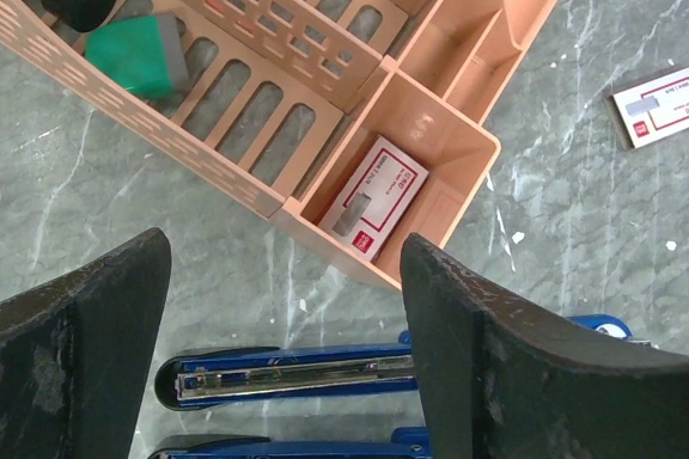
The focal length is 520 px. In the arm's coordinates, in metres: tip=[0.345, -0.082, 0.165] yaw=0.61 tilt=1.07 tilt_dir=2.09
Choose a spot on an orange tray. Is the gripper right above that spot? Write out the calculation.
Orange tray: at (455, 32)
Going straight down, the gripper lands at: (253, 255)
Offset right in the picture ≈ 0.119 m
Offset up in the picture ≈ 0.135 m
Picture right, in the arm's axes = (cos(yaw), sin(yaw)) = (cos(0.61), sin(0.61)) = (0.820, 0.573)
Picture up, in the arm's axes = (-sin(yaw), cos(yaw)) = (-0.573, 0.820)
Move = offset right × picture right + offset up × picture up = 0.119 × (0.820, 0.573) + 0.135 × (-0.573, 0.820) = (0.020, 0.179) m
Goal = tip + move = (0.345, -0.082) + (0.020, 0.179) = (0.365, 0.097) m
Distance to move = √(0.020² + 0.179²) = 0.180 m
Lined up (within 0.02 m)? 0.180 ≥ 0.02, so no
